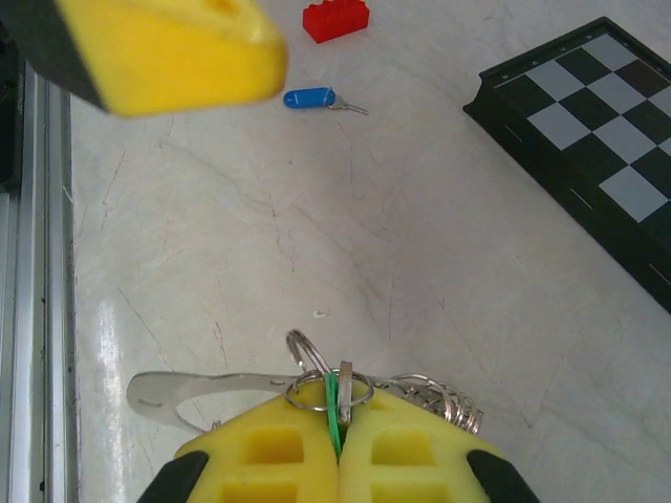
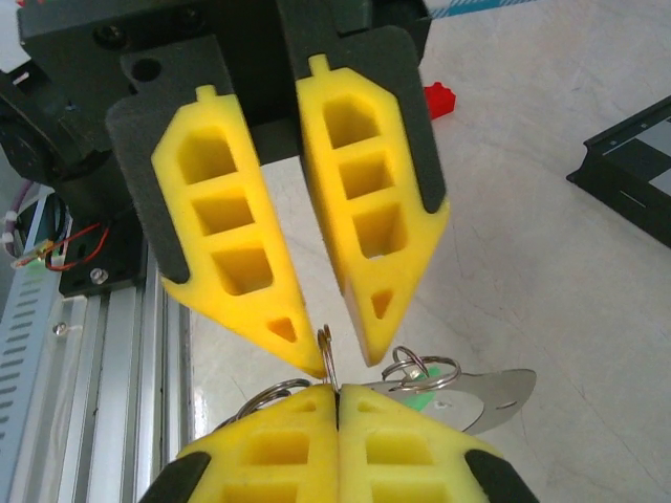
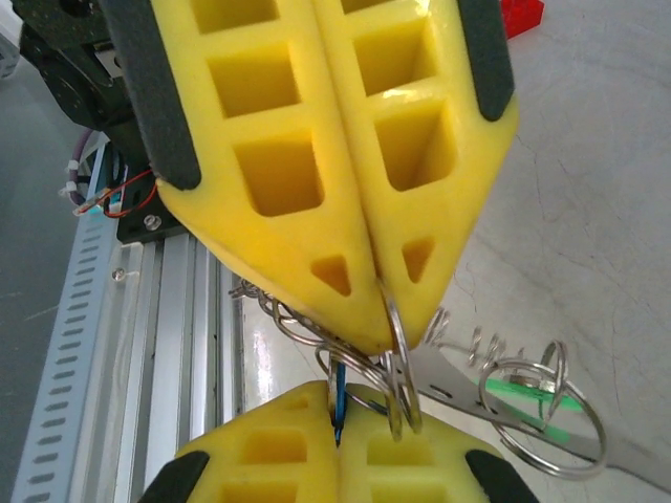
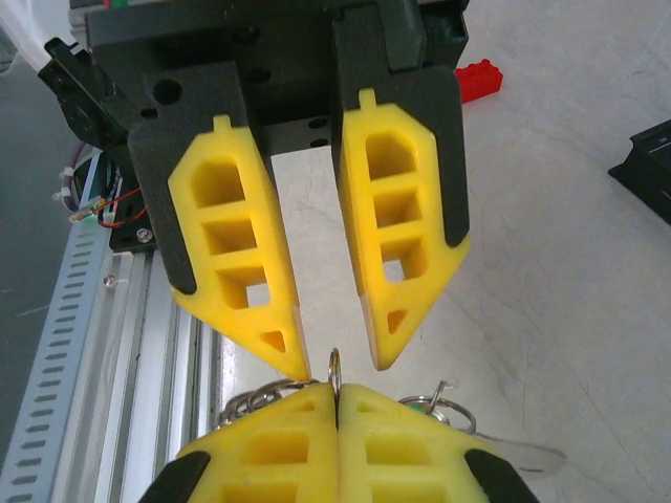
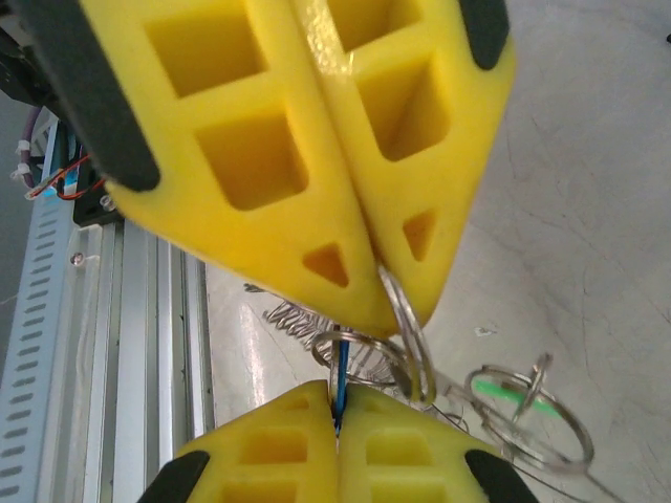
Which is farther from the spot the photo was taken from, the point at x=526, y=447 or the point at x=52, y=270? The point at x=52, y=270 sits farther back.
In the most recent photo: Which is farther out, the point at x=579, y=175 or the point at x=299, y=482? The point at x=579, y=175 is further away.
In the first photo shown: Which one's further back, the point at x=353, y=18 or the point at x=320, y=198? That would be the point at x=353, y=18.
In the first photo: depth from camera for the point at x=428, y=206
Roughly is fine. 34 centimeters, roughly.
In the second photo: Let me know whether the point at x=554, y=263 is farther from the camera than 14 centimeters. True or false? true
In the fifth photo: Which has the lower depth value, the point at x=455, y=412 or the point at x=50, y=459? The point at x=455, y=412 sits closer.
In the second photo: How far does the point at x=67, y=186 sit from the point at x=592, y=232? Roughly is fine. Just about 44 centimeters.
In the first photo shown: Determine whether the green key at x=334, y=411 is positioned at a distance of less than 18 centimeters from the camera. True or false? true
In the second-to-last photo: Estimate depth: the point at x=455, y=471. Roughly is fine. About 6 centimeters from the camera.
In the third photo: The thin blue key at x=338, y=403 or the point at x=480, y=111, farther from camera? The thin blue key at x=338, y=403.
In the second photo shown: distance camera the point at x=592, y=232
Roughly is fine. I'd estimate 34 centimeters.
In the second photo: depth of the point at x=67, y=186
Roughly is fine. The camera is 33 centimeters from the point at x=67, y=186.
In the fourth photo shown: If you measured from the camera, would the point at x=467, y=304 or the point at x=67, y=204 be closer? The point at x=467, y=304 is closer to the camera.
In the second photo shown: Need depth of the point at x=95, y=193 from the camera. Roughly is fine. 35 centimeters, roughly.
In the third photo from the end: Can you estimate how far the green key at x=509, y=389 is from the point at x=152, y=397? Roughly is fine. 22 centimeters
